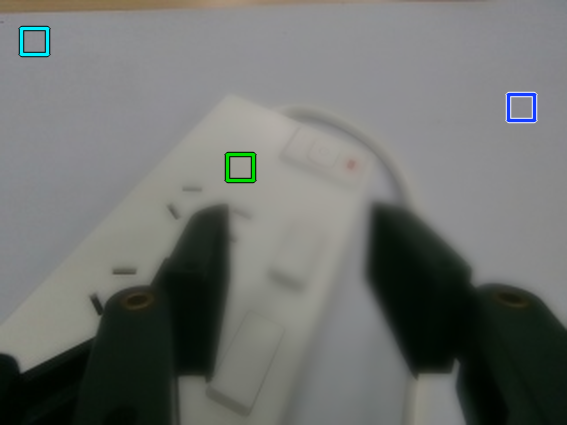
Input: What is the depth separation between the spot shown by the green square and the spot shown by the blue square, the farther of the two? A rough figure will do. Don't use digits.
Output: Fourteen centimetres.
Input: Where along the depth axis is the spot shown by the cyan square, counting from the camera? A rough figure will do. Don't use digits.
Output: Twenty-three centimetres.
